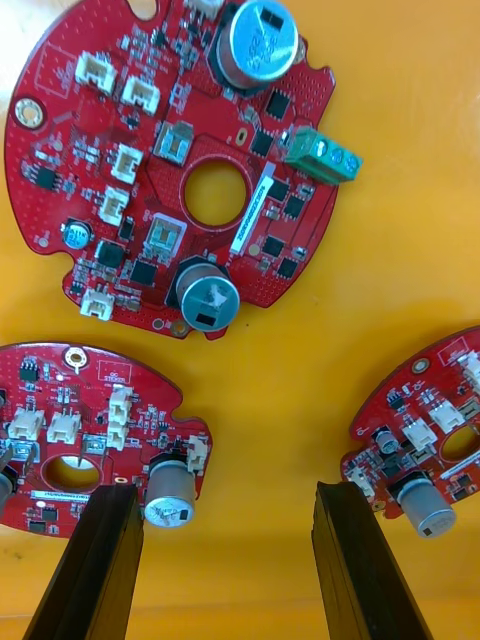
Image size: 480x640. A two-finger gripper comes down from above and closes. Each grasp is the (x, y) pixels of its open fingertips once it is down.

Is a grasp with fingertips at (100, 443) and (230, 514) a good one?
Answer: Yes

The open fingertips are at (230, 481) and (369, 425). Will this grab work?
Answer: No

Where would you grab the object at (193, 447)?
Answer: [[142, 444], [220, 496]]

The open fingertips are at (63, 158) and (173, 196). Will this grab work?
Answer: Yes

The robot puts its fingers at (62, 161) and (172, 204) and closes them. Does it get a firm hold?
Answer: Yes

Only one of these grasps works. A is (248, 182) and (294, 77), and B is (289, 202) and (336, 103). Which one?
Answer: B

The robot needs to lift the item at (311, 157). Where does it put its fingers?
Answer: [[279, 207], [349, 109]]

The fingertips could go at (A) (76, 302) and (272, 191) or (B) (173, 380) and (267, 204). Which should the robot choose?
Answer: B

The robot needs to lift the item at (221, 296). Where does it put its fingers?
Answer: [[147, 325], [259, 258]]

